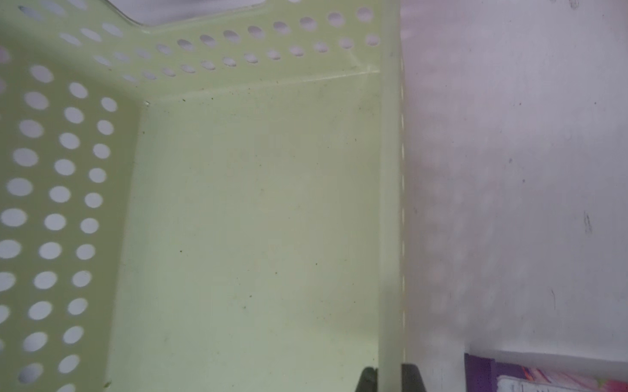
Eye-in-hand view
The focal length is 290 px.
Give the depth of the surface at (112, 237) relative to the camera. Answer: about 21.7 centimeters
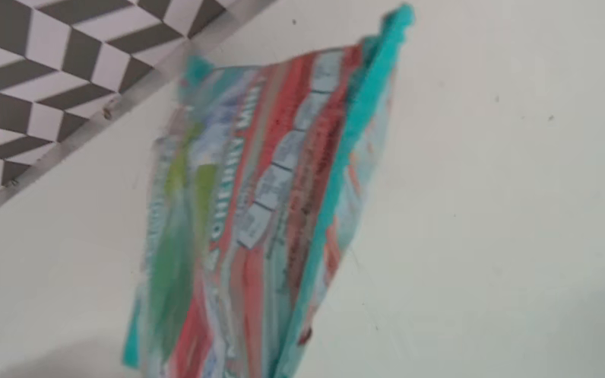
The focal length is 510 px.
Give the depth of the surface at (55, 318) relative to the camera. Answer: about 26.3 centimeters
